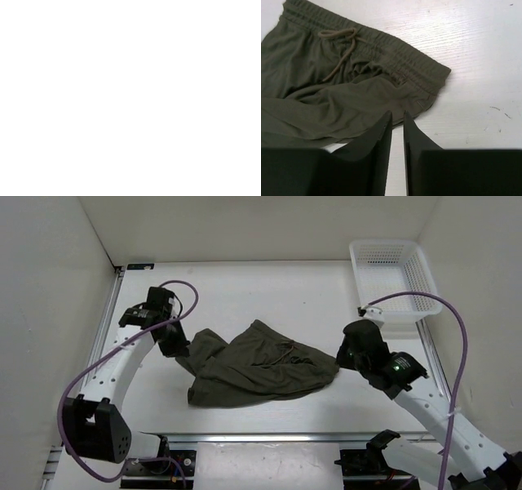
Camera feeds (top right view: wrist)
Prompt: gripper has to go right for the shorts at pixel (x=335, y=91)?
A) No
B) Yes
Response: A) No

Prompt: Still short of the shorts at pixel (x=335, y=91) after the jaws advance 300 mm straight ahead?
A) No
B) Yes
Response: A) No

